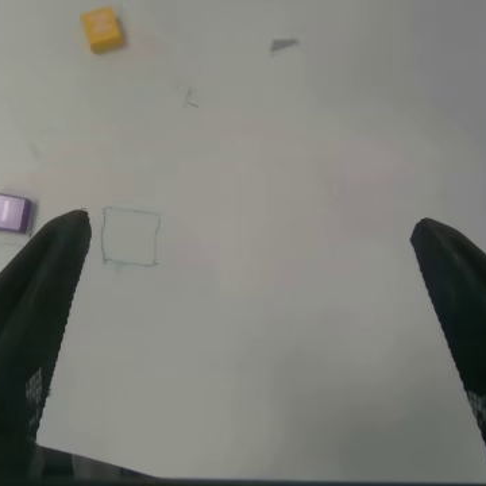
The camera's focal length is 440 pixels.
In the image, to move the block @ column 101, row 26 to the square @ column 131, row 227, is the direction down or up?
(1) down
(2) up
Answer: (1) down
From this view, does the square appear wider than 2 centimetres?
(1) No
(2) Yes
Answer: (2) Yes
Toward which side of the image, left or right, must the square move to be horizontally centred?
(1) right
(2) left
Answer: (1) right
